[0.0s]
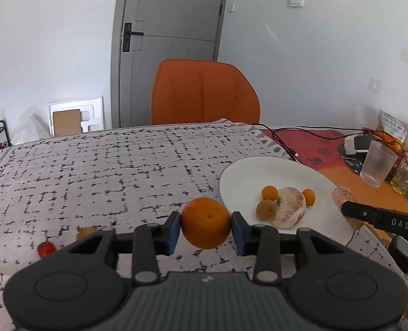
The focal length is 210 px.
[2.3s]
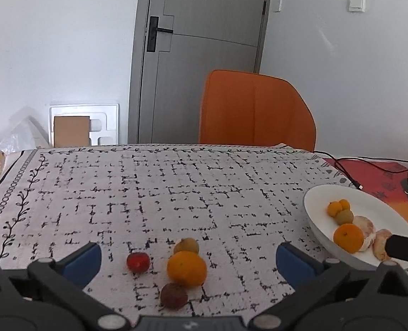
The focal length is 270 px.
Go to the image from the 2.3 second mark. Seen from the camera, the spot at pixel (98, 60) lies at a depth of 57.7 in.
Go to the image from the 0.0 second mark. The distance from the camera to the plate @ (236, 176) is 12.0 in.
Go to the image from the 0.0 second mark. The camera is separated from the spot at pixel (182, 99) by 28.5 in.
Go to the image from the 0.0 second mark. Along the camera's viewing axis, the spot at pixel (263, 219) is 10.2 in out.
